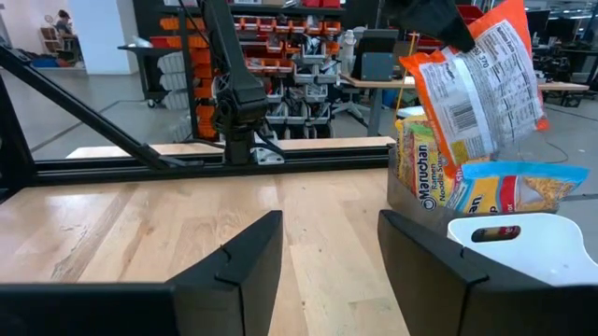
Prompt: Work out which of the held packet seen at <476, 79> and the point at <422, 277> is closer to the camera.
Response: Pretty sure it's the point at <422, 277>.

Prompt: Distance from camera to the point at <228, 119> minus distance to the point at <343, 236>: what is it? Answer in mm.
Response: Looks like 111mm.

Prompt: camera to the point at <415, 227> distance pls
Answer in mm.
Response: Close to 88mm.

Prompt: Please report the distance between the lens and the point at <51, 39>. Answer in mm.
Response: The point at <51, 39> sits about 4534mm away.

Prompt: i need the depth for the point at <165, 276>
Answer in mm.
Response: Maybe 335mm.

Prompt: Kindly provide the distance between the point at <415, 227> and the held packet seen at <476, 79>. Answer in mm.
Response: Around 286mm.

